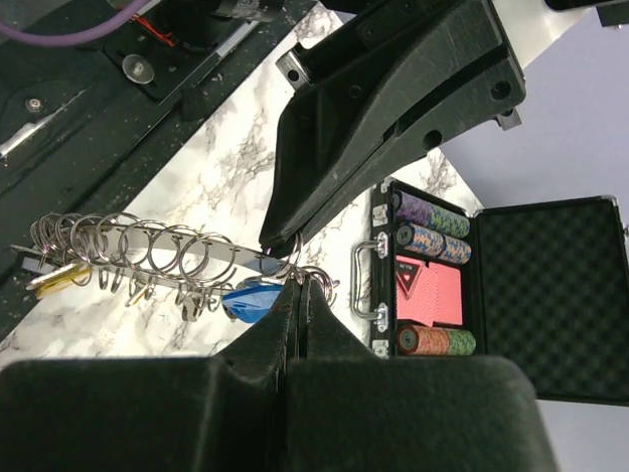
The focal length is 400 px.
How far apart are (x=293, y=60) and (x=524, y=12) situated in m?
0.101

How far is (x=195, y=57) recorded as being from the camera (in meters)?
0.436

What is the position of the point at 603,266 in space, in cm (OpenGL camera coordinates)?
(42.6, -4.5, -57.1)

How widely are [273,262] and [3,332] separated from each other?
0.862ft

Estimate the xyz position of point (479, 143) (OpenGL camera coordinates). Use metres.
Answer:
(0.306, 0.172, -0.726)

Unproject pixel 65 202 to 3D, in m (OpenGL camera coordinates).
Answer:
(-0.212, 0.028, -0.337)

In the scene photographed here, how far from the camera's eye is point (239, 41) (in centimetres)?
48.8

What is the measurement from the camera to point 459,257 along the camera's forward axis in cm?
62.1

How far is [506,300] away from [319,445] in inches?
26.62

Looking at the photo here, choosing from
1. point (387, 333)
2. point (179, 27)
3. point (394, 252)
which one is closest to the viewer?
point (179, 27)

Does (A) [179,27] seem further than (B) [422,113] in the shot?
Yes

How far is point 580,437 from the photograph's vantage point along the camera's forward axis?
2.023ft

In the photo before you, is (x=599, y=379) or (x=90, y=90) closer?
(x=90, y=90)

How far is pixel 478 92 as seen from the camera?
15.7 centimetres

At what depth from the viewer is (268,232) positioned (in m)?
0.157

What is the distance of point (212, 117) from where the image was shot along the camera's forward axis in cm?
44.1

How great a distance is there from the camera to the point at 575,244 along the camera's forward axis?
1.960ft

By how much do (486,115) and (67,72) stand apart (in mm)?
363

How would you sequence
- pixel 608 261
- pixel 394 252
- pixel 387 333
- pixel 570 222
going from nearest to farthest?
pixel 387 333, pixel 394 252, pixel 608 261, pixel 570 222

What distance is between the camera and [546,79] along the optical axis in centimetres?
59.2

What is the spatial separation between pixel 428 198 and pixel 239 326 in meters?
0.352

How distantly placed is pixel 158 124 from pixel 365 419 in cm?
42.6
